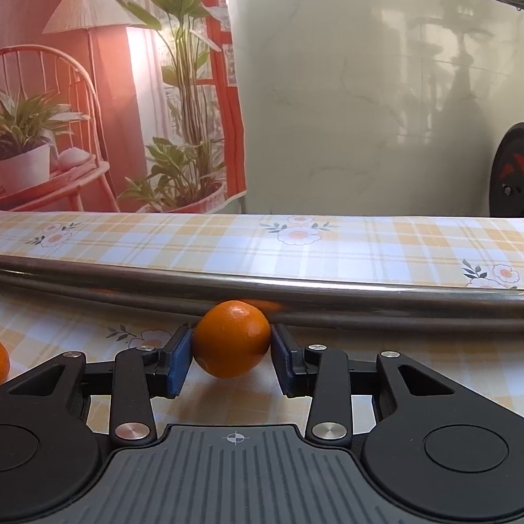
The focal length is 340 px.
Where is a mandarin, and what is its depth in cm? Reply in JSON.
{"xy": [230, 340], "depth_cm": 13.3}
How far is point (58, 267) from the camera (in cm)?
23.5
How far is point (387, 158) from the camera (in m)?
1.130
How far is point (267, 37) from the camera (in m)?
1.007
